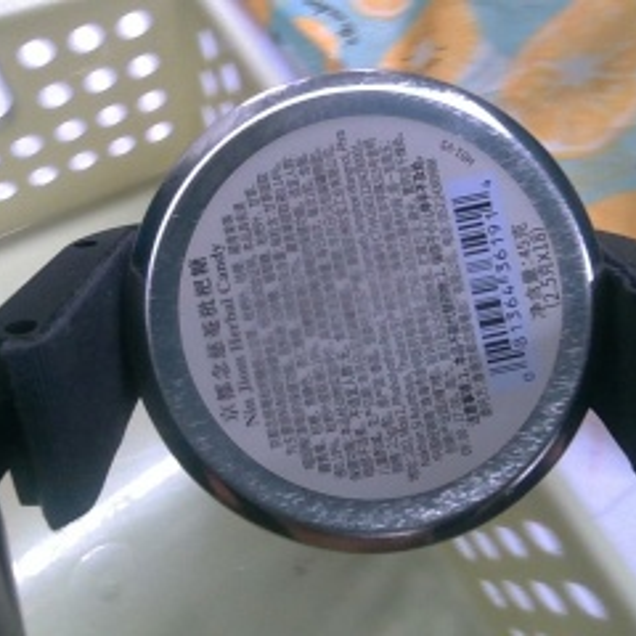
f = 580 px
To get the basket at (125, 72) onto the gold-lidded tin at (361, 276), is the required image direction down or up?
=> down
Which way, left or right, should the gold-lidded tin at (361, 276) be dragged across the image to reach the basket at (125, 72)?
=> left
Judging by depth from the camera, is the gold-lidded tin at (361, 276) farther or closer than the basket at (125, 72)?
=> closer
